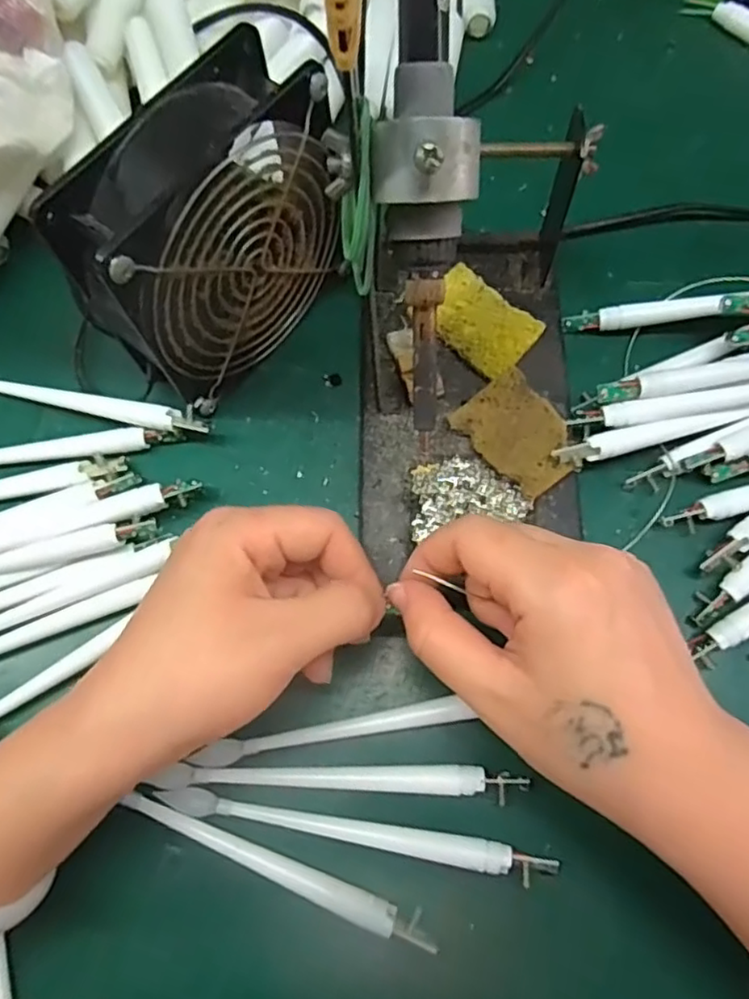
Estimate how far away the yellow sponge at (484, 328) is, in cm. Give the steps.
Edge pixels: (444, 278), (534, 345)
Real span ≈ 5.5 cm
Span in the image = √((534 − 444)² + (345 − 278)²) = 112 px
Focal length ≈ 650 px
Distance = focal length × real span ÷ span in the image = 650 × 5.5 ÷ 112 = 31.9 cm
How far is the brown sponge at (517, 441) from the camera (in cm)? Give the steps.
Edge pixels: (477, 392), (561, 481)
Real span ≈ 5.6 cm
Span in the image = √((561 − 477)² + (481 − 392)²) = 122 px
Distance = focal length × real span ÷ span in the image = 650 × 5.6 ÷ 122 = 29.8 cm
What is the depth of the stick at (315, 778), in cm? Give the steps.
Edge pixels: (165, 771), (529, 785)
Real span ≈ 15.1 cm
Span in the image = √((529 − 165)² + (785 − 771)²) = 364 px
Distance = focal length × real span ÷ span in the image = 650 × 15.1 ÷ 364 = 27.0 cm
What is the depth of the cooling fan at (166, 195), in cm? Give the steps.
Edge pixels: (70, 288), (322, 68)
Real span ≈ 14.5 cm
Span in the image = √((322 − 70)² + (288 − 68)²) = 335 px
Distance = focal length × real span ÷ span in the image = 650 × 14.5 ÷ 335 = 28.1 cm
